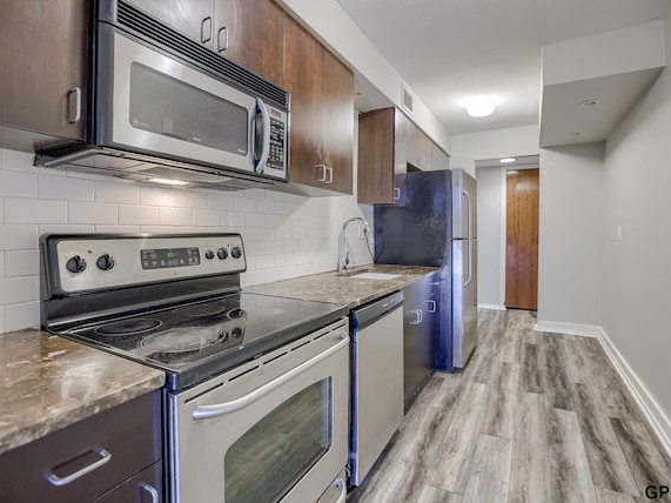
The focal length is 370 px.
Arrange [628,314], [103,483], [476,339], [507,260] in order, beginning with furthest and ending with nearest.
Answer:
[507,260] > [476,339] > [628,314] > [103,483]

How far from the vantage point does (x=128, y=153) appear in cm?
101

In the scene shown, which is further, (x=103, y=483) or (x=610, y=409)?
(x=610, y=409)

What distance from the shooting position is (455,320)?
9.84 feet

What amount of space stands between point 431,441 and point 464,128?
3719 millimetres

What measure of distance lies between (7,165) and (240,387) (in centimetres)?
90

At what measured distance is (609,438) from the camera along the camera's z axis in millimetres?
1991

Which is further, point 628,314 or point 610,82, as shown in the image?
point 628,314

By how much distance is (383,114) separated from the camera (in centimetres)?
292

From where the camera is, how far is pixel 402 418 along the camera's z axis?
6.78 ft

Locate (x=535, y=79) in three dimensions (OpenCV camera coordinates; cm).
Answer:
(168, -145, 303)

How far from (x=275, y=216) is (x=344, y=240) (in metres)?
0.78

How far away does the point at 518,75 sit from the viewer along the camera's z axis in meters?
2.98

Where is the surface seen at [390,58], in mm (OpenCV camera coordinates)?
(417, -1447, 2738)

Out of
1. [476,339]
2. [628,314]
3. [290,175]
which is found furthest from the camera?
[476,339]

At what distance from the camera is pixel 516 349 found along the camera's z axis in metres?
3.58

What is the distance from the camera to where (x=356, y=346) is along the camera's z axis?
1531mm

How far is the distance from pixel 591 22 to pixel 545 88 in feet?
1.39

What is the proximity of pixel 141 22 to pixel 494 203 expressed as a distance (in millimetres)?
5348

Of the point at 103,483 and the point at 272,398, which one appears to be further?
the point at 272,398

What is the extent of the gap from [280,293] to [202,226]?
457 mm

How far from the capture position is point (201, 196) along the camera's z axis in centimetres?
164

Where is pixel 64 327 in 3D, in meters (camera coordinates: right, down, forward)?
(-0.79, 0.22, 1.10)
